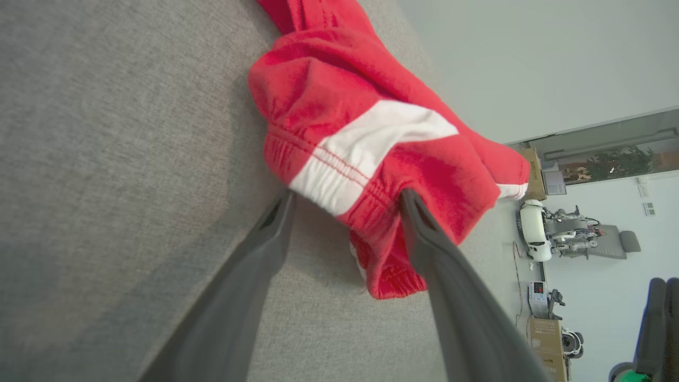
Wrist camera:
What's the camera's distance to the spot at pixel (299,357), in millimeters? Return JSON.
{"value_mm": 138}
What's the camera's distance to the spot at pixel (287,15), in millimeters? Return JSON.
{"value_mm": 139}
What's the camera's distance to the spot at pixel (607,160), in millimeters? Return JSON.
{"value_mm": 3006}
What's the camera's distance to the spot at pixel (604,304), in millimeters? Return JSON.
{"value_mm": 2536}
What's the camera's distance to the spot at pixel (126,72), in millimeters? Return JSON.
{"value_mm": 92}
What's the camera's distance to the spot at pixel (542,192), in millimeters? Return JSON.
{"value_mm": 2750}
